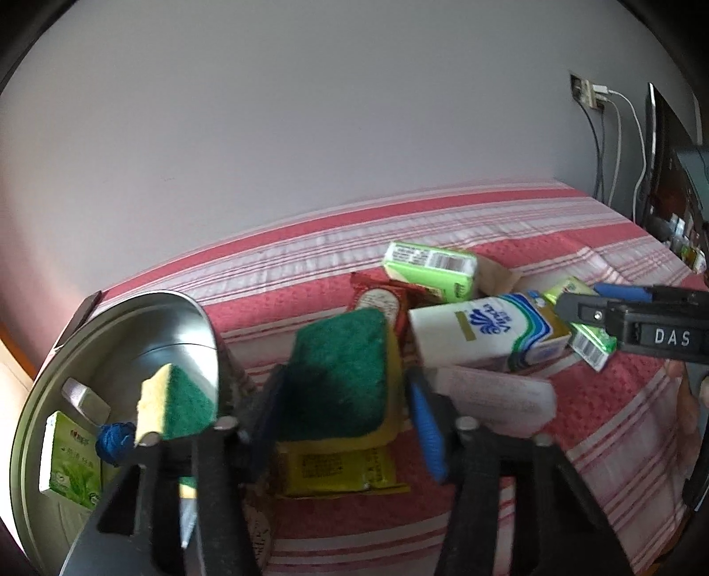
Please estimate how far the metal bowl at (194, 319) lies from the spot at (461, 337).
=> approx. 0.174 meters
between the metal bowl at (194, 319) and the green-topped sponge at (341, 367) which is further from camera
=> the metal bowl
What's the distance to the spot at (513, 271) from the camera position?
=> approx. 0.231 meters
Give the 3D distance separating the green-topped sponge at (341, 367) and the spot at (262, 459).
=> approx. 0.052 meters
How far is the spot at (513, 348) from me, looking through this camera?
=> approx. 0.137 meters
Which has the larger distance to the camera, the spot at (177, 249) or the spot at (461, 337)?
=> the spot at (177, 249)
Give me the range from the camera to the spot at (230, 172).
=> approx. 0.346 meters
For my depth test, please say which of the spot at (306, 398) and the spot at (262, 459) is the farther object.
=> the spot at (306, 398)
